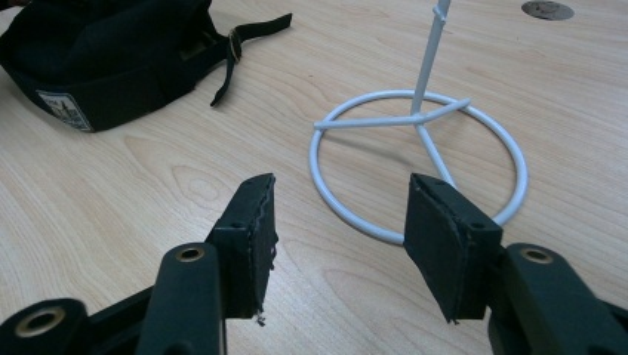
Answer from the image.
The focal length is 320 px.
> How far away does the surface at [132, 80] sit from the point where this was shot?
About 0.236 m from the camera.
> How far back from the lens is the surface at [513, 104]?
About 0.243 m from the camera.
> Estimate the true distance between the surface at [132, 80] and the surface at [338, 210].
The distance is about 0.181 m.
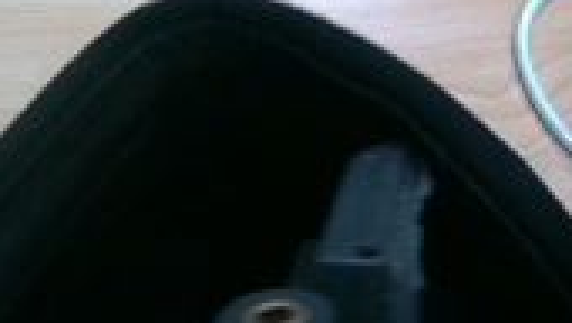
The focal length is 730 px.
> How far away does the surface at [75, 173] sit from the point where this was shot?
About 0.116 m from the camera.
> How far back from the lens is the surface at [344, 142]?
About 0.124 m from the camera.
> Estimate the true distance between the surface at [566, 99] and the surface at [344, 142].
The distance is about 0.181 m.
